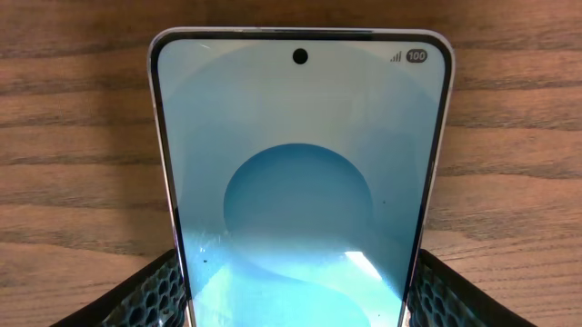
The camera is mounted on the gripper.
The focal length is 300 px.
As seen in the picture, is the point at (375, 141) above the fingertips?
Yes.
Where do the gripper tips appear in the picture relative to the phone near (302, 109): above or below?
The gripper tips appear below the phone near (302, 109) in the picture.
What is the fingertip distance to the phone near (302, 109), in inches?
That's about 2.1 inches.
